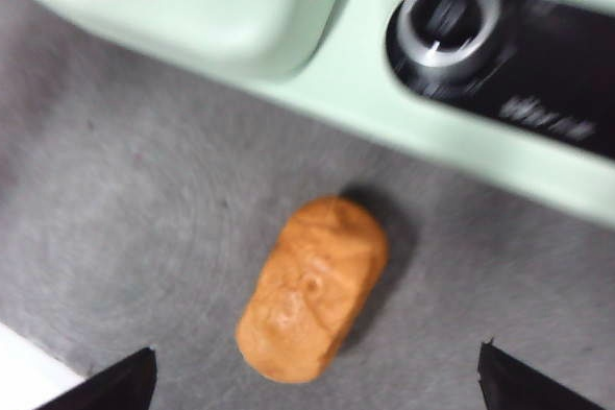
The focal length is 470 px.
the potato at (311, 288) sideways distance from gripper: left: 0.3 cm
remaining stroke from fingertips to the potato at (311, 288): 8.2 cm
